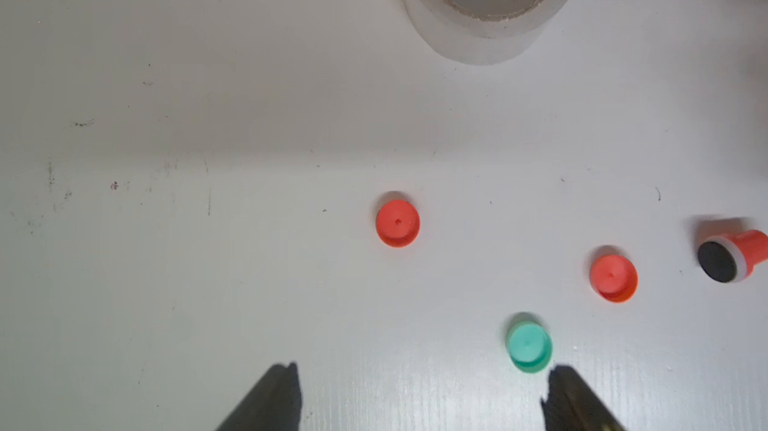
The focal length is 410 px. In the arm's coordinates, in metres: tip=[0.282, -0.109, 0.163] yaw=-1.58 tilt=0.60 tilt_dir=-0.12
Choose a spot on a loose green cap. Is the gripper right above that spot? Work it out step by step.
Loose green cap: at (530, 344)
Going straight down, the gripper lands at: (405, 279)
Offset right in the picture ~ 0.073 m
Offset up in the picture ~ -0.036 m
Picture right, in the arm's axes = (cos(yaw), sin(yaw)) = (cos(-1.58), sin(-1.58)) = (-0.009, -1.000)
Picture up, in the arm's axes = (-sin(yaw), cos(yaw)) = (1.000, -0.009)
Move = offset right * picture right + offset up * picture up = 0.073 * (-0.009, -1.000) + (-0.036) * (1.000, -0.009) = (-0.037, -0.073) m
New position = tip + move = (0.282, -0.109) + (-0.037, -0.073) = (0.245, -0.182) m
Distance to move = sqrt((-0.037)**2 + (-0.073)**2) = 0.082 m
Lined up (within 0.02 m)? 0.082 >= 0.02, so no
